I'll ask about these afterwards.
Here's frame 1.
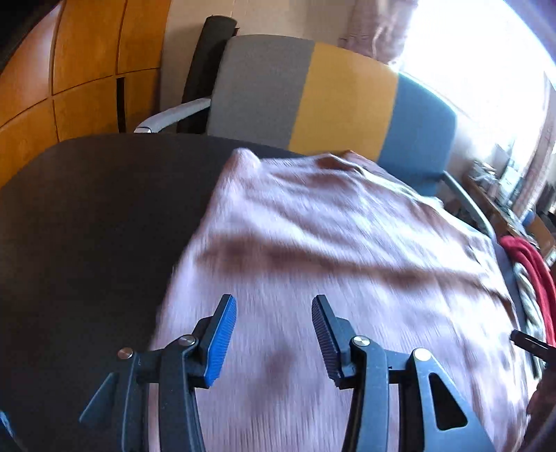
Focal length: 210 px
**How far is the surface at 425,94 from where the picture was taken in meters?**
about 0.634 m

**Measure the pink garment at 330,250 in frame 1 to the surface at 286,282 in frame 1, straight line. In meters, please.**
about 0.048 m

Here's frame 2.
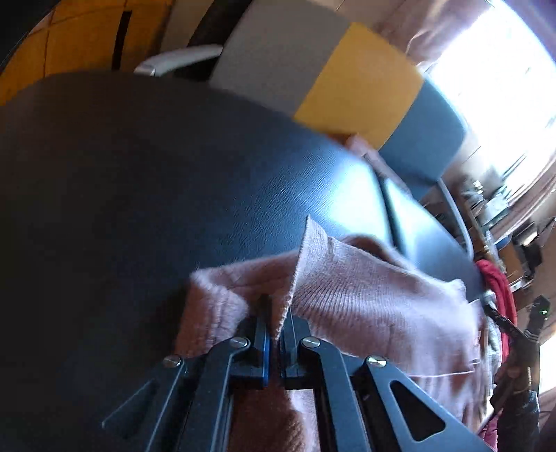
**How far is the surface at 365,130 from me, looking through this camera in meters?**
about 0.761 m

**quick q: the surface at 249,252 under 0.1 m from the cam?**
no

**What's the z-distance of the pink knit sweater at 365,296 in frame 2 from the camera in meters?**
about 0.152 m

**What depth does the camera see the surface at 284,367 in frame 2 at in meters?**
about 0.074 m

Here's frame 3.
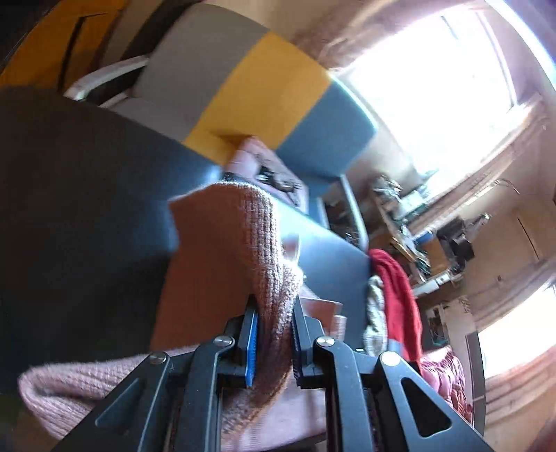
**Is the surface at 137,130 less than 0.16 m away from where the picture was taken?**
no

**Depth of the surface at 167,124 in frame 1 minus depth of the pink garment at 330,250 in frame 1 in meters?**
about 0.372 m

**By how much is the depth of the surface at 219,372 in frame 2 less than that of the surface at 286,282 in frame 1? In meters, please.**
0.090 m

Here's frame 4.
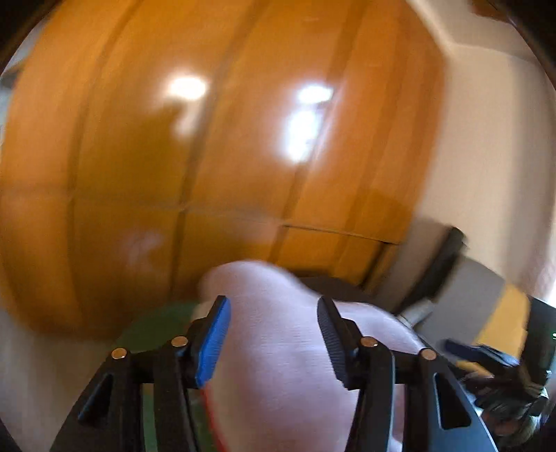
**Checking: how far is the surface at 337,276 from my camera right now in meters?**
about 0.969 m

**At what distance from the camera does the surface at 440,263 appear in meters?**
about 0.907 m

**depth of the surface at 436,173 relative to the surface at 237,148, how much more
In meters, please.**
about 0.501 m

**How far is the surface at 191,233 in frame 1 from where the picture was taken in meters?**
about 0.206 m

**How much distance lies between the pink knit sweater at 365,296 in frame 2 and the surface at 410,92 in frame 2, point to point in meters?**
about 0.949 m

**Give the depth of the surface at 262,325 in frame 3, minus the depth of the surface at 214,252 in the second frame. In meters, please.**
-0.067 m

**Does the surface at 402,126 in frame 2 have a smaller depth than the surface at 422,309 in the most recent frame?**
yes

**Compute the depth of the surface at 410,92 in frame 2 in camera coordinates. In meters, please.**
about 0.596 m

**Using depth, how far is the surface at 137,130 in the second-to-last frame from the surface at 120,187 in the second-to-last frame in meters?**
about 0.163 m

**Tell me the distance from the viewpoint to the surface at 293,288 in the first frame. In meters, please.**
about 0.151 m

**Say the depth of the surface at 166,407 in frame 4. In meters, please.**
about 0.043 m

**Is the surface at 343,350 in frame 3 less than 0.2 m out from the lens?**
yes

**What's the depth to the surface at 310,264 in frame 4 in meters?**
about 0.839 m

